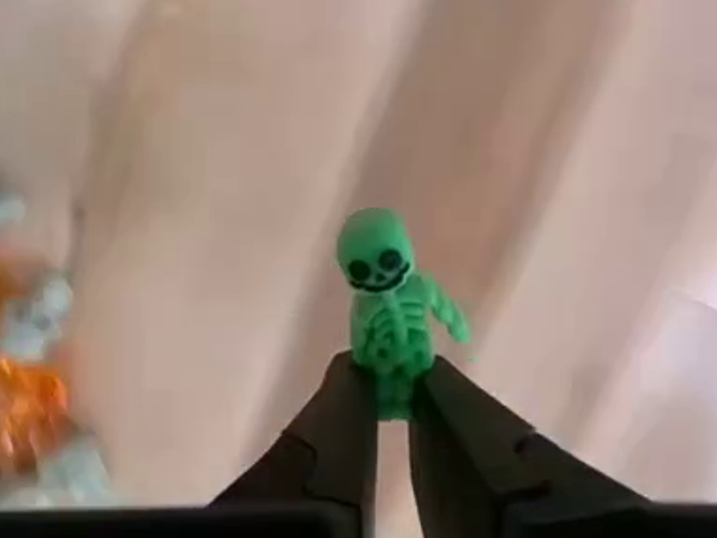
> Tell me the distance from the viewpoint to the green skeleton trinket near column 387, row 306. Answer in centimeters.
around 10.0 centimeters
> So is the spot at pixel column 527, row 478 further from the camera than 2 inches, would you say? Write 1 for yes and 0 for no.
1
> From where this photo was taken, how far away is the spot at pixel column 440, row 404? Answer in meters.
around 0.084 meters
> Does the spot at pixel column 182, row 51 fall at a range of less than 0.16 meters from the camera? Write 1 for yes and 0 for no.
1
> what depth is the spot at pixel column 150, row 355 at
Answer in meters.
around 0.143 meters
